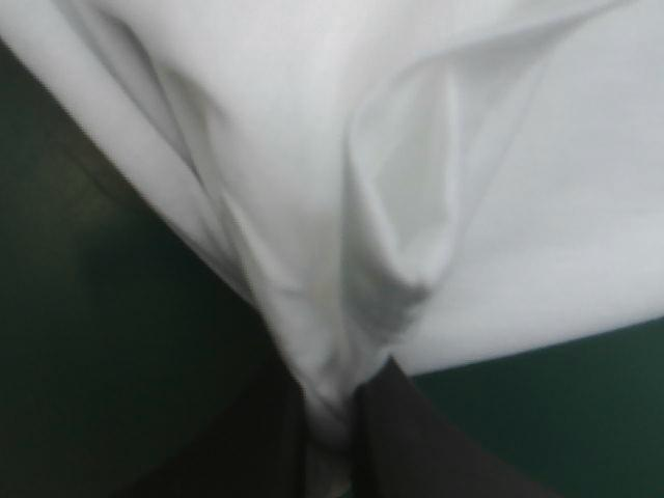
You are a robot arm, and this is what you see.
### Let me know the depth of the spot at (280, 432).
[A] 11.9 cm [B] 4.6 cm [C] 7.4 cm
[C]

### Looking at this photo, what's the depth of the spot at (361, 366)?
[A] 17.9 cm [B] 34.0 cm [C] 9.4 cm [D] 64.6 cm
[C]

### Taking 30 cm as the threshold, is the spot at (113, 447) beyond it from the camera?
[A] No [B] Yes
[A]

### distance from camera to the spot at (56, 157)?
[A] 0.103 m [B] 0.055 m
[A]

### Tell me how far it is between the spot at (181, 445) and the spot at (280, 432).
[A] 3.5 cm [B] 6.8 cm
[B]

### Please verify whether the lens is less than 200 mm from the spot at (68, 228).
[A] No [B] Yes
[B]

